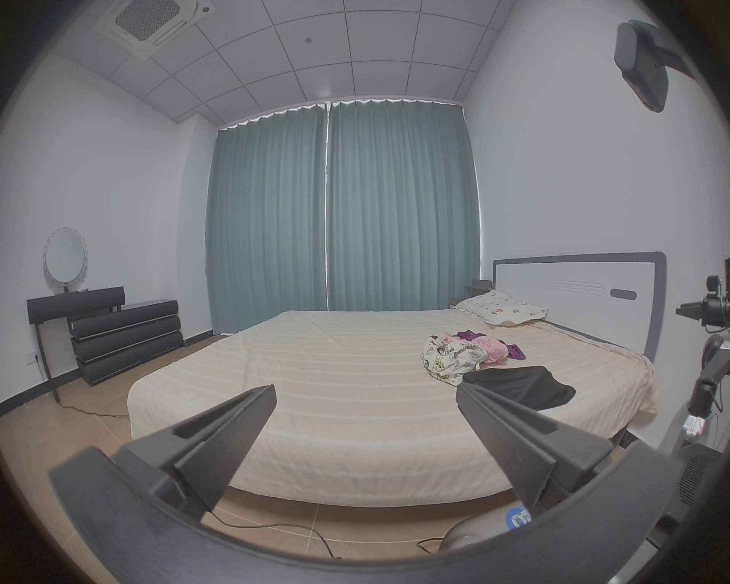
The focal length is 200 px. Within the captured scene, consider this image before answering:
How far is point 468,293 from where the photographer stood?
2021 millimetres

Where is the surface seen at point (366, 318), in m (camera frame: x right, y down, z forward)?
(0.026, 0.202, 1.497)

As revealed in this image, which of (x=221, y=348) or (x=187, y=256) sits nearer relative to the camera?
(x=221, y=348)

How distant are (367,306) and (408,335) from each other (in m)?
1.05

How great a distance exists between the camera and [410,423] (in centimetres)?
41.0

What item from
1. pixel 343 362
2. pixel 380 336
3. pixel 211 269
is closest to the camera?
pixel 343 362

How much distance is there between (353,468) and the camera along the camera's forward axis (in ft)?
1.09

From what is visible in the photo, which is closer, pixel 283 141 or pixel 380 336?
pixel 380 336

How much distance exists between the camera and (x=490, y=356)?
63.3 cm

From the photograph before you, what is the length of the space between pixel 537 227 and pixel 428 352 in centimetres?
127.0

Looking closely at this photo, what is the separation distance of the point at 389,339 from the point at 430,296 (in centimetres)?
120.3

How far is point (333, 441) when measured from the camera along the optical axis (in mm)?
366

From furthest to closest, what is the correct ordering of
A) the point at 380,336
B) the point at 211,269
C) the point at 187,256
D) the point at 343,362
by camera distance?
the point at 211,269
the point at 187,256
the point at 380,336
the point at 343,362

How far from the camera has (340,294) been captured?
81.88 inches

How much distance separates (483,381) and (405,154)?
2240 millimetres

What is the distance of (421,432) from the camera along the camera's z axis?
1.238ft

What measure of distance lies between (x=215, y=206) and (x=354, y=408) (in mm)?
2762

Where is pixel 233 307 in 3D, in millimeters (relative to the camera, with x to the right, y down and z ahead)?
(-1588, 185, 2159)

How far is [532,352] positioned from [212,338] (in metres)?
3.02

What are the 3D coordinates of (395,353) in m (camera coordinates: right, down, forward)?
(0.141, 0.266, 0.827)

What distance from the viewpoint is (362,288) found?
6.760ft

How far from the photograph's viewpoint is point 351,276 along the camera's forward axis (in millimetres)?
2052
